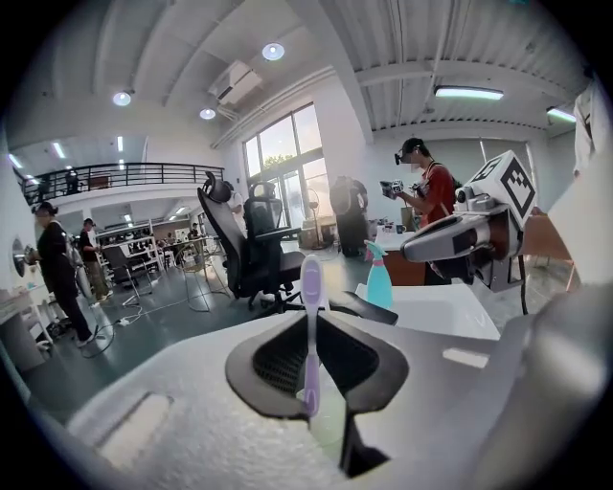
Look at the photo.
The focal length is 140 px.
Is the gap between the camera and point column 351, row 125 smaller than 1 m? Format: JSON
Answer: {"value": false}
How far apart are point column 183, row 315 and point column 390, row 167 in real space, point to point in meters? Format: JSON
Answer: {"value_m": 4.39}
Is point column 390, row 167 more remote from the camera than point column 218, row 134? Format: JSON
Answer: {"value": false}
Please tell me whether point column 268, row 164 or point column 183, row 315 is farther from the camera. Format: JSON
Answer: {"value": "point column 268, row 164"}
